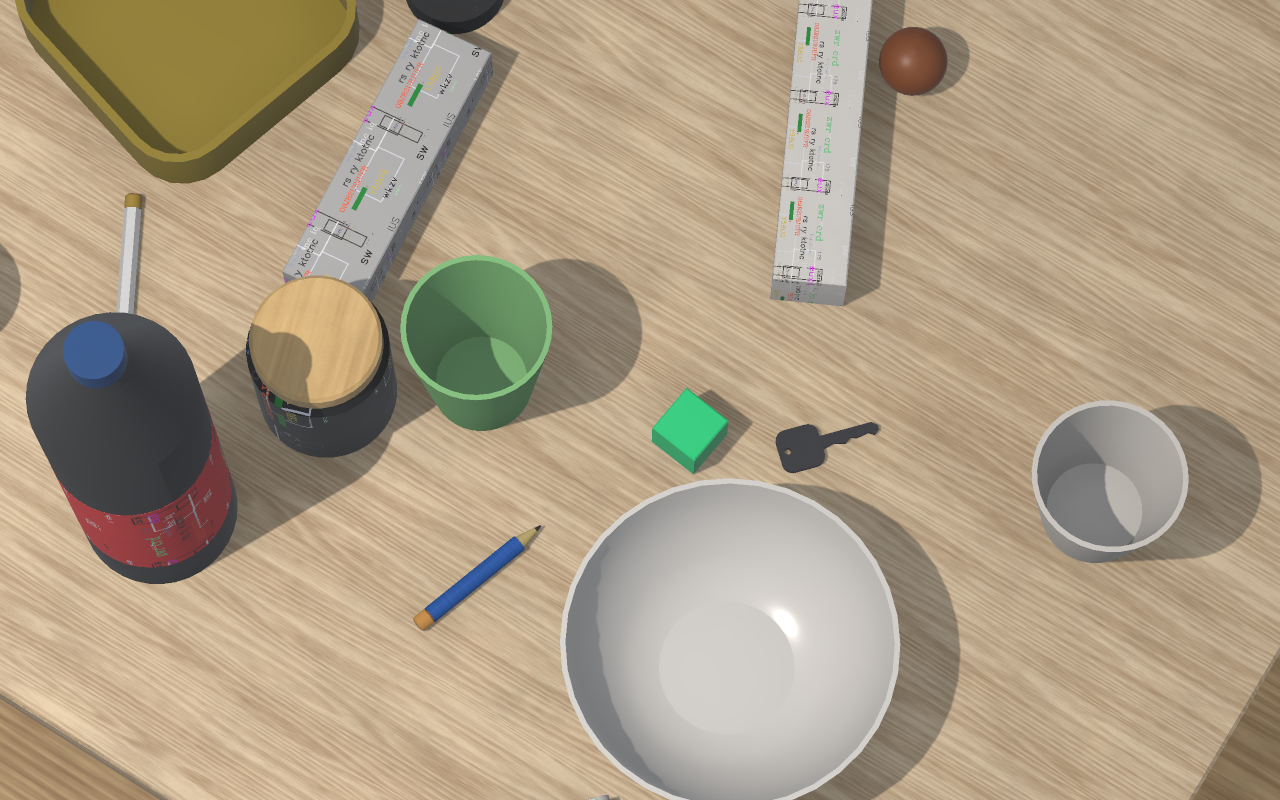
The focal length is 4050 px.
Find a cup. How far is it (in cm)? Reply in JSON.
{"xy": [1108, 480], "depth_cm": 229.5}
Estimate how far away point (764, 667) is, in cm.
226.4
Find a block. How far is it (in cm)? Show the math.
Position in the image: (690, 431)
Endpoints: (669, 455), (710, 406)
Size in pixels = √((710 - 669)² + (455 - 406)²) = 64 px
True size ≈ 3.6 cm
Distance = focal length × true size / size in pixels = 4050 × 3.6 / 64 = 227.8 cm
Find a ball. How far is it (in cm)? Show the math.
Position in the image: (913, 61)
Endpoints: (889, 85), (937, 37)
Size in pixels = √((937 - 889)² + (85 - 37)²) = 68 px
True size ≈ 3.9 cm
Distance = focal length × true size / size in pixels = 4050 × 3.9 / 68 = 232.3 cm
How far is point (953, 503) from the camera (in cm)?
229.5
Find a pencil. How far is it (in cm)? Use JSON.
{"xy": [129, 253], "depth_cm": 232.2}
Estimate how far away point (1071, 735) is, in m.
2.259
